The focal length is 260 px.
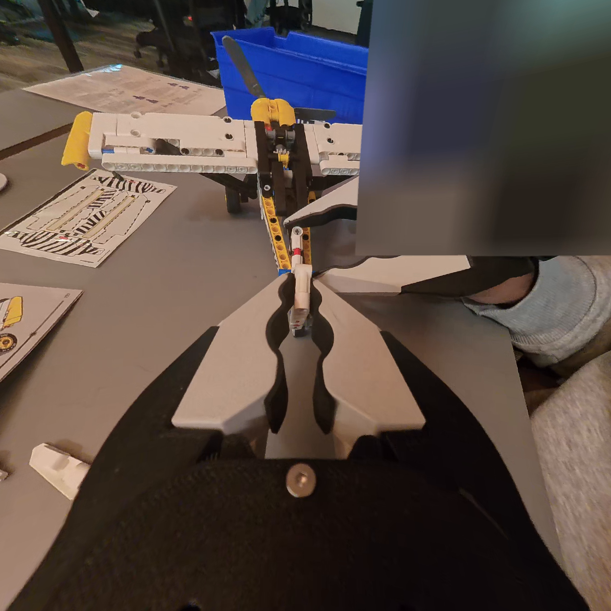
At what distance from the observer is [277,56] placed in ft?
1.032

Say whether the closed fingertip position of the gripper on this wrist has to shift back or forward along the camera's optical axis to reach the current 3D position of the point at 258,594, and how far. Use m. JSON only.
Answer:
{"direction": "back", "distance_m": 0.115}

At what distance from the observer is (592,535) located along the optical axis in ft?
0.468

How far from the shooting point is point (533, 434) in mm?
187

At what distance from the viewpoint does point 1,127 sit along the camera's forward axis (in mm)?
342

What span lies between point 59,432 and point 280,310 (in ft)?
0.514

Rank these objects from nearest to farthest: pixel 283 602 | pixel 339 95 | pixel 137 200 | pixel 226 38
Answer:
pixel 283 602 → pixel 226 38 → pixel 137 200 → pixel 339 95

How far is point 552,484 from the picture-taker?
0.165m

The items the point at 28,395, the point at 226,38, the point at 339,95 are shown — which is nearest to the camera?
the point at 28,395

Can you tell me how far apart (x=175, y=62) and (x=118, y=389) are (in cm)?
248.3

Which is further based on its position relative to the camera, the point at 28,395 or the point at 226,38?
the point at 226,38

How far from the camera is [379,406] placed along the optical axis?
6.8 cm

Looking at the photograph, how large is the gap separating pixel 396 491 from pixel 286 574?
2.3 cm

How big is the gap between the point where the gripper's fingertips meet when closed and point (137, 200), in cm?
24.7

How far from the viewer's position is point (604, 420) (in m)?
0.170

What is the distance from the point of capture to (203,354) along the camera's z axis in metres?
0.084

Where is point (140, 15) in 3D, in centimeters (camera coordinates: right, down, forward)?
(-105.7, -185.7, 164.3)

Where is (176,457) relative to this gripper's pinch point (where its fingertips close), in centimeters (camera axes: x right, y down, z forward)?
(-2.9, 4.8, -9.5)

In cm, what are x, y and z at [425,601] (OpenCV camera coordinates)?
(1.7, 4.3, 3.7)

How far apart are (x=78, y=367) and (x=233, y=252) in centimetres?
14.7

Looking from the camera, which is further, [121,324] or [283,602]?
[121,324]

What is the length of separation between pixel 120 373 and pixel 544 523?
0.278 m

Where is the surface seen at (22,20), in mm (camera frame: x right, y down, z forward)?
(-3396, -3419, 3072)

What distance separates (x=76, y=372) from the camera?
169 mm

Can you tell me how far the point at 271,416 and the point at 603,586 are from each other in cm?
20.5

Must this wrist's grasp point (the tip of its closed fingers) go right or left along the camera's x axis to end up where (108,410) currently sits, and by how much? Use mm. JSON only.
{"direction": "left", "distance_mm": 122}

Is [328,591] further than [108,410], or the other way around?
[108,410]
